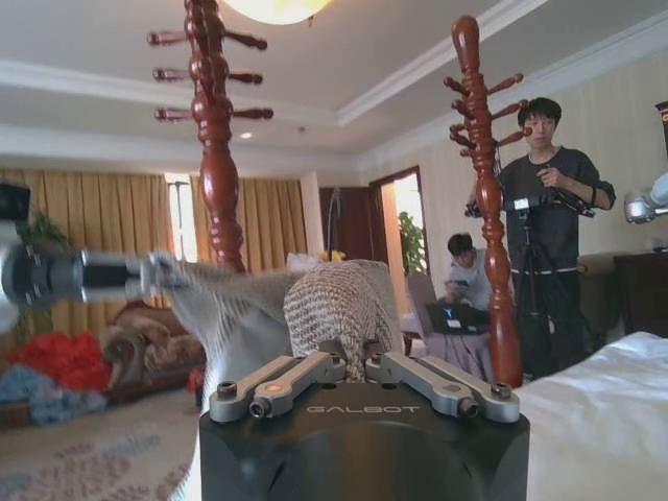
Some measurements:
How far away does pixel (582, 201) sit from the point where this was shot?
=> Approximately 193.1 cm
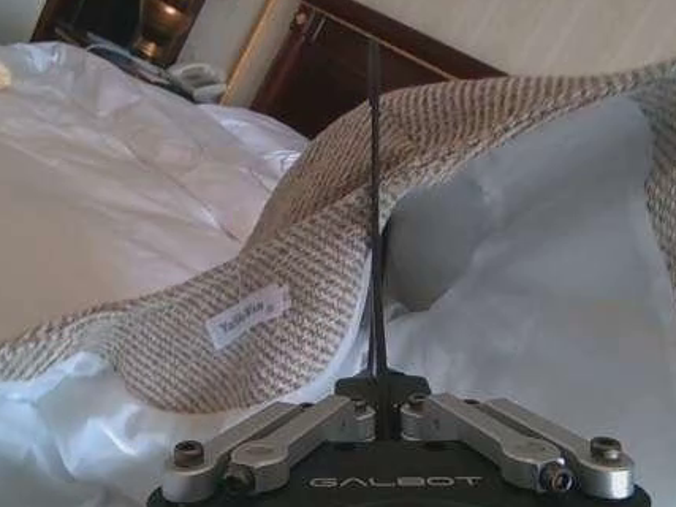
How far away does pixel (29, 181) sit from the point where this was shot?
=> Approximately 86.0 cm
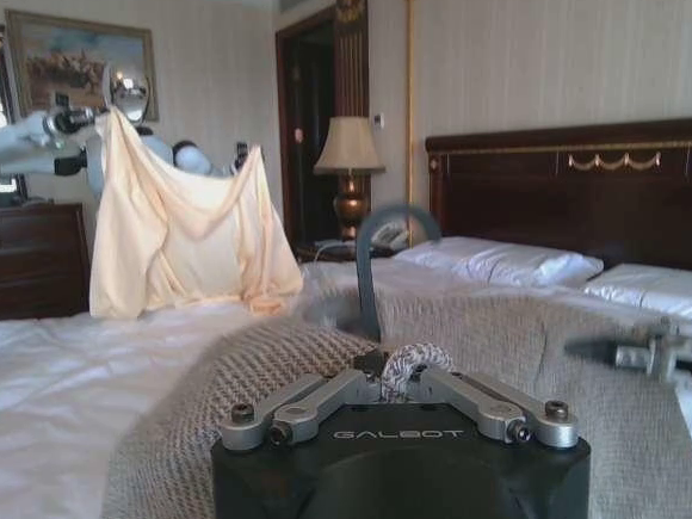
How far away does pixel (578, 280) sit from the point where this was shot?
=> Approximately 176.9 cm
